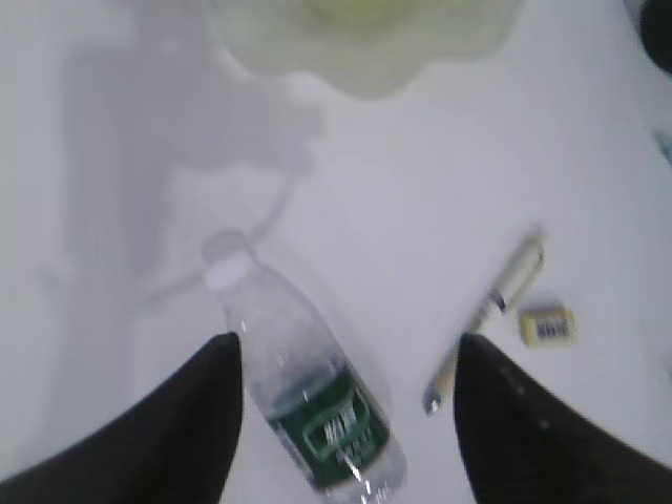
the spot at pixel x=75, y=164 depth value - 346 millimeters
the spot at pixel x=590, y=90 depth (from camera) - 344 millimeters
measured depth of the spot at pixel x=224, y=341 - 111 millimeters
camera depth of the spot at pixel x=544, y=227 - 348 millimeters
